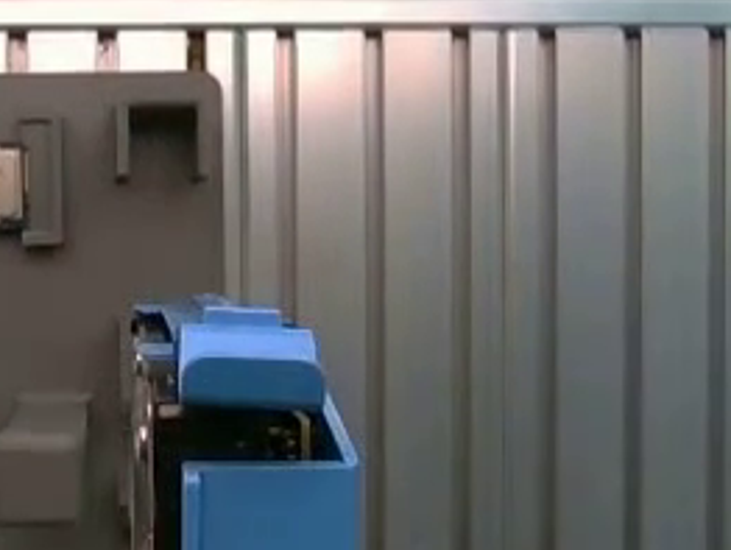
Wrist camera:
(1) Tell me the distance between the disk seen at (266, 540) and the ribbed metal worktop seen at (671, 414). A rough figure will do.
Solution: Around 45 centimeters.
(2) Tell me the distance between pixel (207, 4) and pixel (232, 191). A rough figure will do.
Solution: Around 8 centimeters.
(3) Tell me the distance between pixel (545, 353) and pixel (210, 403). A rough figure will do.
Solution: Around 42 centimeters.
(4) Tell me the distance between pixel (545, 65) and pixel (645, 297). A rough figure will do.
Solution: Around 12 centimeters.
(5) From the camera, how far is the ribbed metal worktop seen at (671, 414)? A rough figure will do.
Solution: Around 54 centimeters.
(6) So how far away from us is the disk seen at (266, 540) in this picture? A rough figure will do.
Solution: Around 12 centimeters.
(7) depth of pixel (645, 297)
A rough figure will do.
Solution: Around 54 centimeters.
